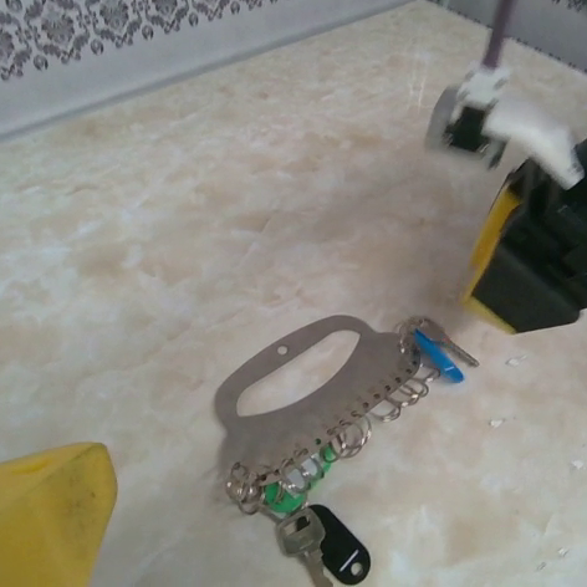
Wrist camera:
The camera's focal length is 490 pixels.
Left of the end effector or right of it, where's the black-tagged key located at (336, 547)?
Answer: left
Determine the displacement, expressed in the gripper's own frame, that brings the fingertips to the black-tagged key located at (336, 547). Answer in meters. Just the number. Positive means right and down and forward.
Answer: (-0.010, 0.171, 0.109)
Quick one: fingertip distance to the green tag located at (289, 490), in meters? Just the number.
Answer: 0.215
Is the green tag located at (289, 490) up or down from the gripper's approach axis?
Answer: down
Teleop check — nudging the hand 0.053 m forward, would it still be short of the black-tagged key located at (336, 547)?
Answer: yes
